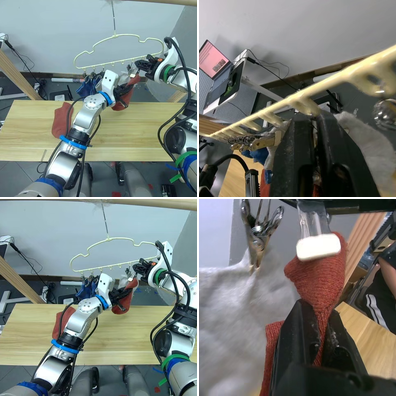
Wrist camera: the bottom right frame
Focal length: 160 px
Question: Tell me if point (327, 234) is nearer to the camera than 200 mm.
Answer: Yep.

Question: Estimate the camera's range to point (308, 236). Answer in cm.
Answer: 8.6 cm.

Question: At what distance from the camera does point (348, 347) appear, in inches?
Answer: 2.5 in.

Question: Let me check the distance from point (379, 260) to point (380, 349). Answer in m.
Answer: 0.652 m.

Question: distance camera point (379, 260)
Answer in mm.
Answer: 869 mm.

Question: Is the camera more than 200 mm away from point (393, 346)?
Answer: Yep.

